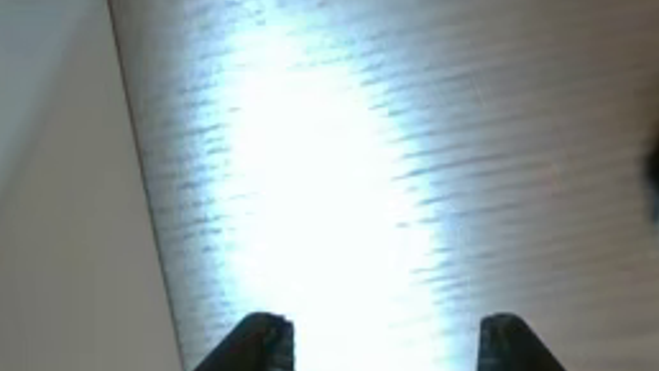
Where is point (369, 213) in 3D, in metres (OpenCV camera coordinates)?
(0.011, 0.007, 0.226)

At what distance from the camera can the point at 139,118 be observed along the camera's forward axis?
0.677ft

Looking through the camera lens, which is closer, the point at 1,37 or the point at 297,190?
the point at 1,37

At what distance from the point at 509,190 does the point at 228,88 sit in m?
0.080

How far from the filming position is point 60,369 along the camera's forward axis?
0.503ft

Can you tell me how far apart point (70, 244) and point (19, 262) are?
0.083 ft

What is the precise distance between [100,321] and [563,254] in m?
0.128

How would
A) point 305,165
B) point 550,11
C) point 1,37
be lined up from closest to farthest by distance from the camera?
1. point 1,37
2. point 550,11
3. point 305,165

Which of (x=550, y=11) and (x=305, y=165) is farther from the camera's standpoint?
(x=305, y=165)

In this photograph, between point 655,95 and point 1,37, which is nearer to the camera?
point 1,37

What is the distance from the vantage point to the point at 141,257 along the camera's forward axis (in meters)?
0.213

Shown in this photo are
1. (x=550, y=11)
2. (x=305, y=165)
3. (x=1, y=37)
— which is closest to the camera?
(x=1, y=37)

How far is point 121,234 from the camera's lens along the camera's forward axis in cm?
19.5

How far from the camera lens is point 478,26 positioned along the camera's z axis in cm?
19.5

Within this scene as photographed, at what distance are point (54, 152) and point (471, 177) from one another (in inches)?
4.35

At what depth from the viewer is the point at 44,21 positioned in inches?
6.82

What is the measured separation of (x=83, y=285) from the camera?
0.167m

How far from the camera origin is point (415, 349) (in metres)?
0.255

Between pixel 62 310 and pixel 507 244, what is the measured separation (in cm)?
12.5

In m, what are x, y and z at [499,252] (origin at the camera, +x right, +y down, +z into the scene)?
(0.048, 0.018, 0.235)

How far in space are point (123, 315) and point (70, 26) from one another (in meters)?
0.067

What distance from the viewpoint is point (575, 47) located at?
200 millimetres

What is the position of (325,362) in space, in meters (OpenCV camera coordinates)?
(-0.001, 0.051, 0.256)
